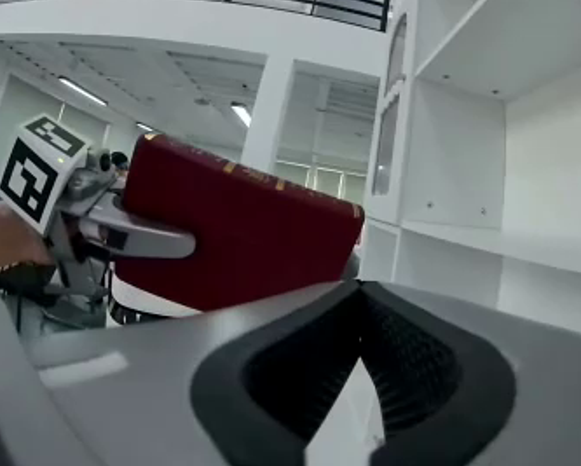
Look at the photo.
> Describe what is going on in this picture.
A gripper with a black-and-white square marker on it is holding a dark red book in a bright indoor space. Dark gripper fingers are close to the camera at the bottom, and empty white shelves stand on the right. Ceiling lights and large window-like openings are visible behind.
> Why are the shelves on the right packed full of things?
They aren't; the shelves in view look empty.
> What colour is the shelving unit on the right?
The shelving unit on the right is white.
> Which of pixel column 538, row 217 and the book at pixel column 236, row 224 is the camera farther from? Answer in a sentence.
Between pixel column 538, row 217 and the book at pixel column 236, row 224, the object deeper in the scene is pixel column 538, row 217.
> Of pixel column 505, row 164 and pixel column 128, row 273, which sits deeper in the scene? Answer in a sentence.
Out of pixel column 505, row 164 and pixel column 128, row 273, the one further from the camera is pixel column 505, row 164.
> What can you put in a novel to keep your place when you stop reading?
A bookmark.
> Checking: how far is pixel column 538, row 217 from the book at pixel column 236, row 224 (meters)? Answer in a sentence.
The direct distance between pixel column 538, row 217 and the book at pixel column 236, row 224 works out to 0.502 m.
> What's the depth of pixel column 332, row 70 in this frame (meters)? Answer in a sentence.
The range from the camera to pixel column 332, row 70 is 1.780 m.
